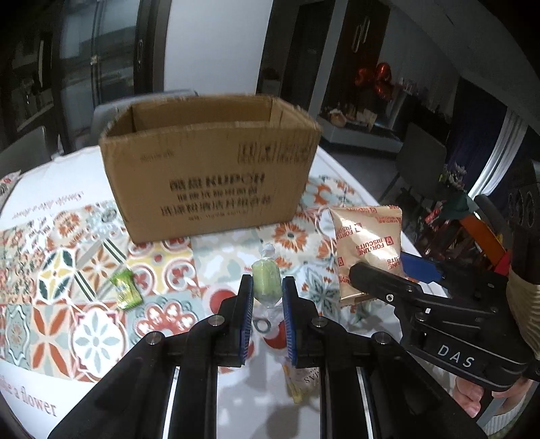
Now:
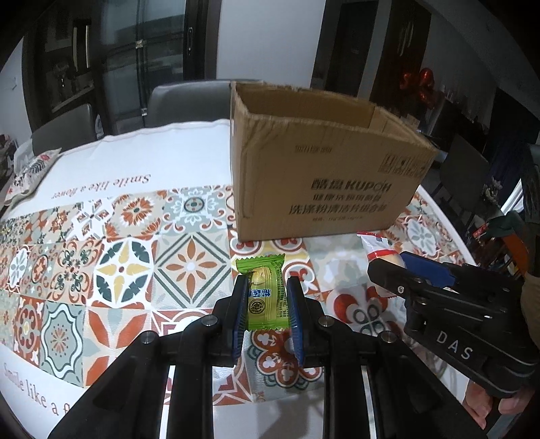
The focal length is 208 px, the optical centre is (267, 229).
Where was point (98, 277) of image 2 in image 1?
[40, 281]
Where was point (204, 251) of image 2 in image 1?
[108, 254]
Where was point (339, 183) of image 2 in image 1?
[197, 182]
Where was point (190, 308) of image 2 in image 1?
[95, 301]
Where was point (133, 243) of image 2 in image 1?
[64, 252]
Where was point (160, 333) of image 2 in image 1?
[75, 322]
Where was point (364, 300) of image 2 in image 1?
hidden
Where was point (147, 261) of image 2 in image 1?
[71, 265]
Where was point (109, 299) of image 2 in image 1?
[46, 297]
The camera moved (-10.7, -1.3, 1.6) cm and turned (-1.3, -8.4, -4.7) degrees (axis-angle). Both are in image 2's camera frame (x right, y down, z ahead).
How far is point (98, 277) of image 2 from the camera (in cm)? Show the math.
Match in image 1: (40, 281)
Lens distortion: too large to triangulate
Depth by eye ≈ 18.5 cm
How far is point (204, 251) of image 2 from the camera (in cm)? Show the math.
Match in image 1: (108, 254)
Lens distortion: too large to triangulate
Depth by eye ≈ 23.1 cm
